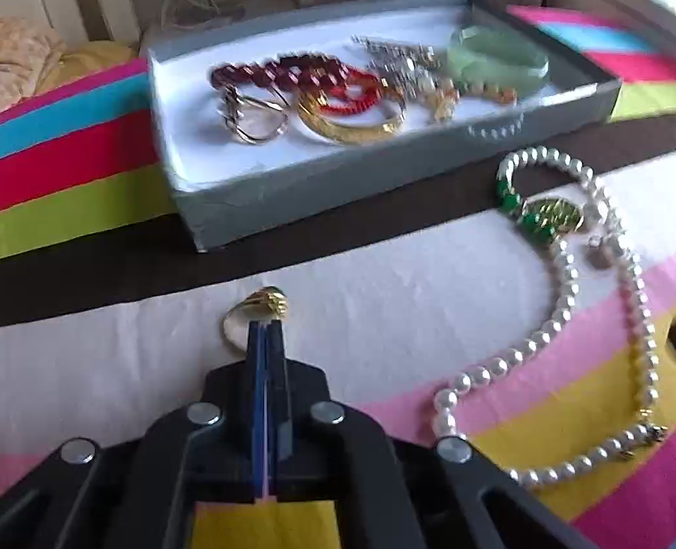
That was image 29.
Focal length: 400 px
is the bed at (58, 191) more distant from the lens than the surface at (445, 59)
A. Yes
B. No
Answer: B
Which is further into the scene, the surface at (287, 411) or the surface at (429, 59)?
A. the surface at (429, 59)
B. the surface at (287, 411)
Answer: A
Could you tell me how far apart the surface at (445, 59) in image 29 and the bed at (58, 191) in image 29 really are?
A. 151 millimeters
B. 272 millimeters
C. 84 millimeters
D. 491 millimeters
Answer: B
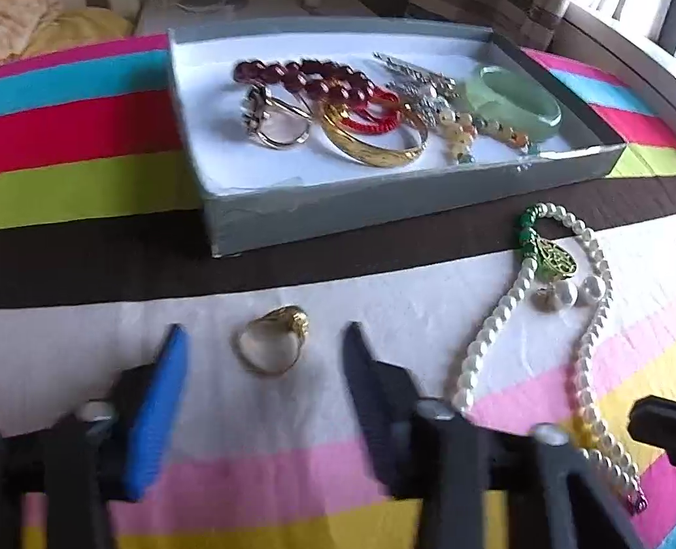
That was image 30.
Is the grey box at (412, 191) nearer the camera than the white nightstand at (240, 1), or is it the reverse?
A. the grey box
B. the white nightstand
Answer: A
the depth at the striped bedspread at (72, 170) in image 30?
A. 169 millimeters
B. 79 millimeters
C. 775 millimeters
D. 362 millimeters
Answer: A
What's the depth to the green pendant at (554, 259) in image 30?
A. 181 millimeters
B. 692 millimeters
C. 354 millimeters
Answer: A
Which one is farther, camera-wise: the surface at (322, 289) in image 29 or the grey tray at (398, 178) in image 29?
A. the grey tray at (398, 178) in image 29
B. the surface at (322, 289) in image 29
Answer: A
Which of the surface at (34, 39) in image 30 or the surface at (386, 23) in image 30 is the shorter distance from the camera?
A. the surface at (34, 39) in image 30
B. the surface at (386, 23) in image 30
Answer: B
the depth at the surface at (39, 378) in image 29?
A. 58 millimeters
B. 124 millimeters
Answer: B
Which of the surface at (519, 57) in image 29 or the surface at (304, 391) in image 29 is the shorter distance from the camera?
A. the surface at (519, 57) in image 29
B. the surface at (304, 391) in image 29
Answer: B
